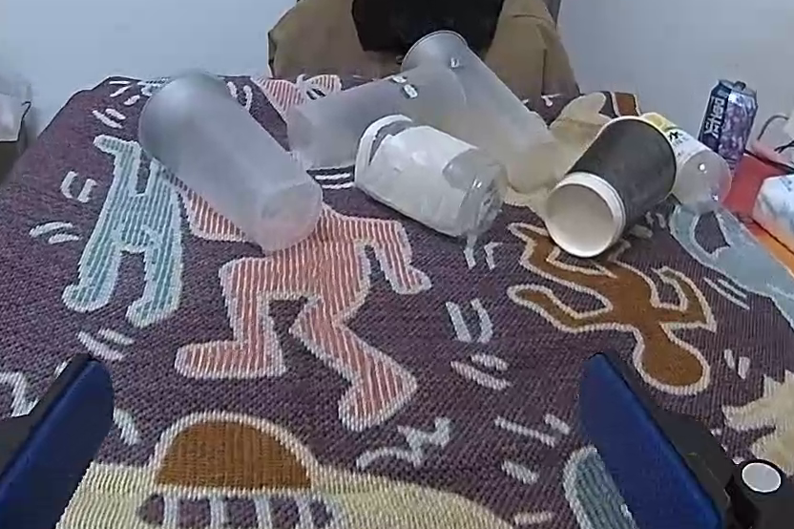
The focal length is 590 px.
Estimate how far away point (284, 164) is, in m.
0.41
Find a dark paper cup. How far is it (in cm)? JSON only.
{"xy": [627, 173], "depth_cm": 42.5}
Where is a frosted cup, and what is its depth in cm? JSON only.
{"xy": [198, 130], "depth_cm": 42.2}
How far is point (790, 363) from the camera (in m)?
0.32
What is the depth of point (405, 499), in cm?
23.4
